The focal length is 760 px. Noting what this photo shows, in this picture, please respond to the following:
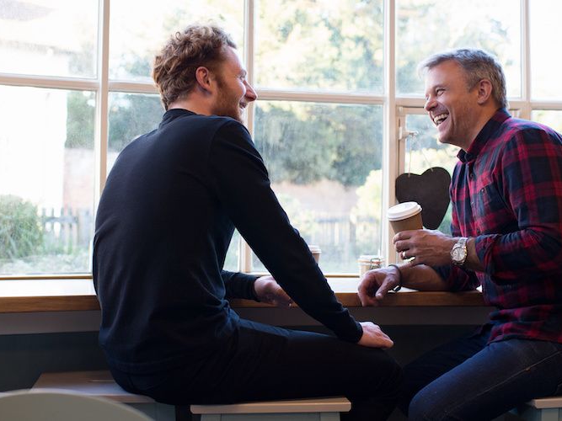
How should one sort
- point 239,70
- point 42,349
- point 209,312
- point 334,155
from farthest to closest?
point 334,155
point 42,349
point 239,70
point 209,312

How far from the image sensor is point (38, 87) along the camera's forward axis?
2761 millimetres

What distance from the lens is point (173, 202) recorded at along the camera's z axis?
1.67m

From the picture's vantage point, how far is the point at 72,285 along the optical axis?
8.06ft

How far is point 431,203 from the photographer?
295 centimetres

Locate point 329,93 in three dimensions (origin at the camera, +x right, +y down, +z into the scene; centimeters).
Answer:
(19, -46, 297)

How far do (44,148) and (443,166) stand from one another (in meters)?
1.53

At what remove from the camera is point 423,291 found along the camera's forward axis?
7.41 feet

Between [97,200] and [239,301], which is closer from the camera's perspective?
[239,301]

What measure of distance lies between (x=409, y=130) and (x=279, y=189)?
1.87ft

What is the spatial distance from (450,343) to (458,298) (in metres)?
0.16

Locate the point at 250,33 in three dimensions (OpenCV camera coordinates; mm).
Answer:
(-116, -682, 2906)

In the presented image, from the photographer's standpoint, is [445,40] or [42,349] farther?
[445,40]

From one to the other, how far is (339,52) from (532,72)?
800mm

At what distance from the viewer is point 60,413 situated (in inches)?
33.8

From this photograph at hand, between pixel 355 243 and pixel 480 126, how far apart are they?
3.12 ft

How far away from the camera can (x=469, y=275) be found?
2291mm

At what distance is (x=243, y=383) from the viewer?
5.70 feet

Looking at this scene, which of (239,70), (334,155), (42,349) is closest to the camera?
(239,70)

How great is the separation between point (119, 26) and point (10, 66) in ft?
1.36

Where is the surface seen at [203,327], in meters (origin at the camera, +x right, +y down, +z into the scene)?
(-0.17, 0.26, 1.69)

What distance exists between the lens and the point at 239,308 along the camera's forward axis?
7.33ft
